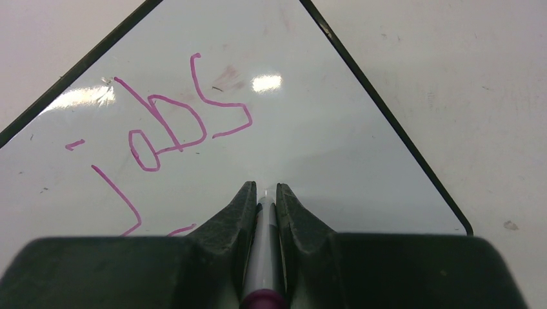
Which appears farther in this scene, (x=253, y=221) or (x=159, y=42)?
(x=159, y=42)

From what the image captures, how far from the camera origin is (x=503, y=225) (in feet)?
0.859

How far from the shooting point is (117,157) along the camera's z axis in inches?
6.67

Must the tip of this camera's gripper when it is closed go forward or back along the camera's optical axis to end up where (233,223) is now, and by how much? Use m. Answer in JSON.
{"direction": "back", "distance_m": 0.061}

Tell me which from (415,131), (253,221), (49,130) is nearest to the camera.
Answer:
(253,221)

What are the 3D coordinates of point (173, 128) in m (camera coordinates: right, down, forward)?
(-0.060, -0.016, 0.173)

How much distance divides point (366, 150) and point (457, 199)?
14.4 centimetres

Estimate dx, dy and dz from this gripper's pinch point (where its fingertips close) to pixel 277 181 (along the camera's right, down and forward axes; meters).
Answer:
(0.007, 0.000, 0.043)

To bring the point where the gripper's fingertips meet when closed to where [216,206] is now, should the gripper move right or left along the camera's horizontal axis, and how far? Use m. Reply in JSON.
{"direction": "left", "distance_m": 0.034}

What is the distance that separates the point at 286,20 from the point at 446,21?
24.4 cm

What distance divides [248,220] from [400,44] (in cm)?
30.7

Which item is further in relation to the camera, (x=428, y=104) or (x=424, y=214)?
(x=428, y=104)

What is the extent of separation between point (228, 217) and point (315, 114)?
0.376ft

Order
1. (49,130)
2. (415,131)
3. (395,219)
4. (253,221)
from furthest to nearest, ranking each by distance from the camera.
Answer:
(415,131) → (395,219) → (49,130) → (253,221)

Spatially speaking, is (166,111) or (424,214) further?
(424,214)

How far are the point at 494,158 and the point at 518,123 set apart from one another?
0.044m

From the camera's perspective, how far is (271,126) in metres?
0.184

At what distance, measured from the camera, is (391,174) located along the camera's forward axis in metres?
0.210

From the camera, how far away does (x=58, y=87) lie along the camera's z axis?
0.156m

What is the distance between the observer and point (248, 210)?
0.340 feet

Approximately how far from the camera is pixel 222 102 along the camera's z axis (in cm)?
17.5

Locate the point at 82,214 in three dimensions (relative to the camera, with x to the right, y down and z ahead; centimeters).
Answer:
(-11.7, 3.7, 17.2)

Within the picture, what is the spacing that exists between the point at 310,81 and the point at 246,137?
5.6 centimetres

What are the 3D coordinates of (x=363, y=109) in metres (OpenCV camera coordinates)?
(0.064, -0.031, 0.195)

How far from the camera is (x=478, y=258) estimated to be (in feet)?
0.104

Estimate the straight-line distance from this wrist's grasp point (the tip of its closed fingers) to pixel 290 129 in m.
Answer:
0.054

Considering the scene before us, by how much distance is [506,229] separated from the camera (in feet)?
0.856
